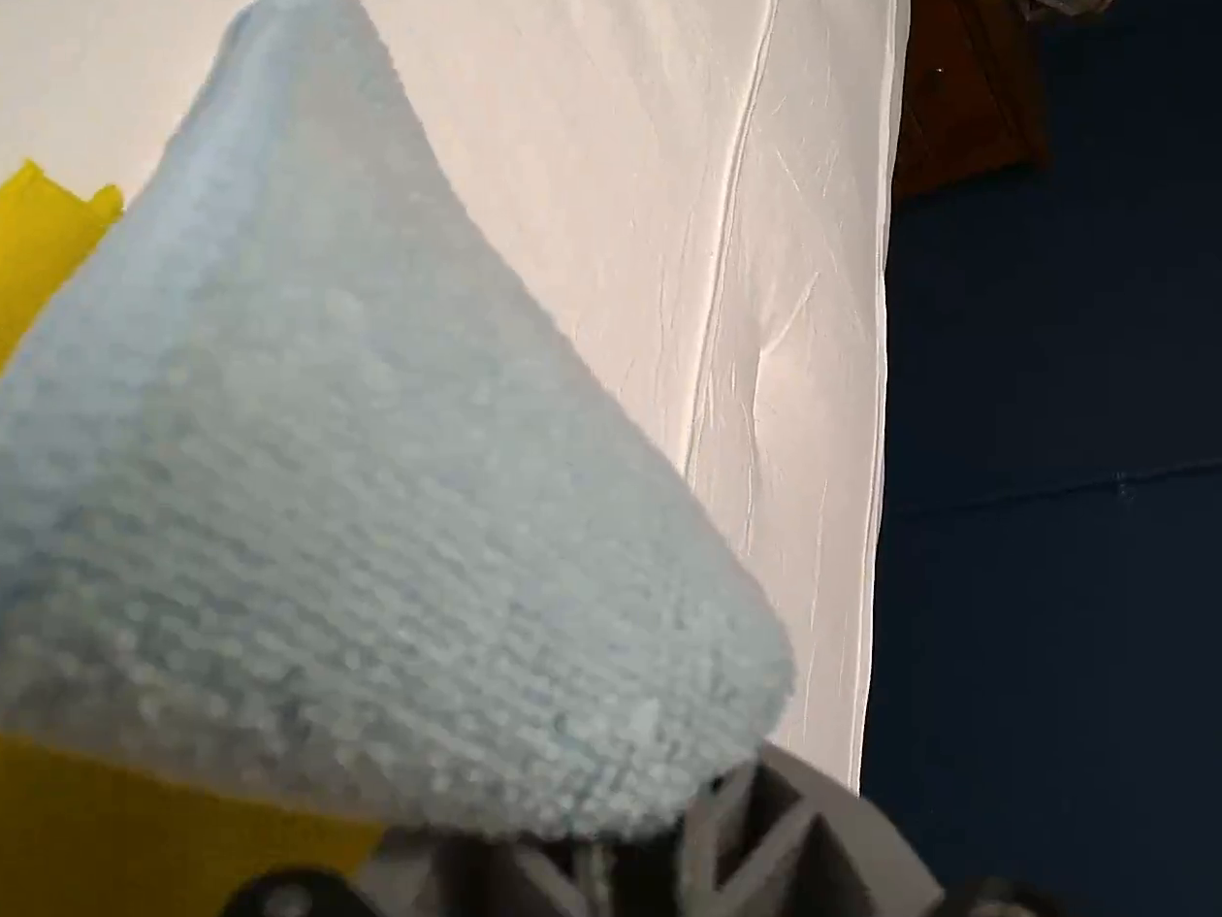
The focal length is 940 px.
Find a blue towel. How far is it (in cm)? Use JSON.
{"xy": [326, 479], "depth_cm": 7.7}
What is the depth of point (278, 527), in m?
0.07
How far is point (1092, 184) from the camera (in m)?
1.63
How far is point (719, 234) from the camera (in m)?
0.46
